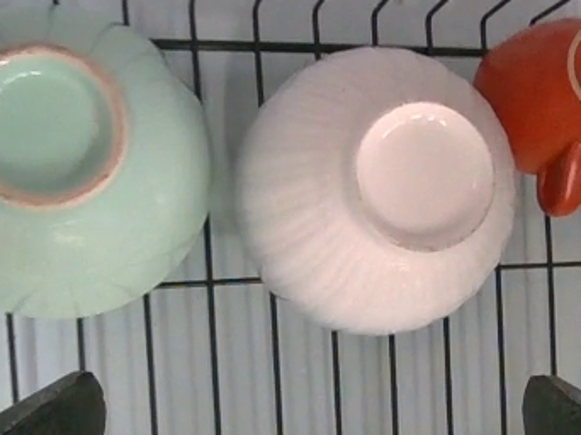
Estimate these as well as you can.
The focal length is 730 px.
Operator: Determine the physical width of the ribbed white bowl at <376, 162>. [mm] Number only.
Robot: 105
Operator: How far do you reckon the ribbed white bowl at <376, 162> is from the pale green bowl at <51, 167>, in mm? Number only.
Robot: 105
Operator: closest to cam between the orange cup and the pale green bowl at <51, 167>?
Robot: pale green bowl
